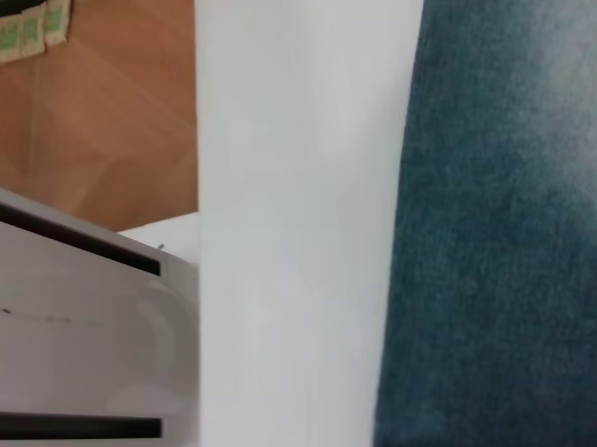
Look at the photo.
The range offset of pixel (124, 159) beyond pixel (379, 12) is 38.2 inches.
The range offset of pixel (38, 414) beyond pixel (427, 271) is 9.2 inches.
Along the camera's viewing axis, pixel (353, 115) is 10.0 inches out.
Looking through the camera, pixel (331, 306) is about 9.7 inches away.
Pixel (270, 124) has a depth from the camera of 10.4 inches.
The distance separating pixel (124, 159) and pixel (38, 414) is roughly 31.2 inches.
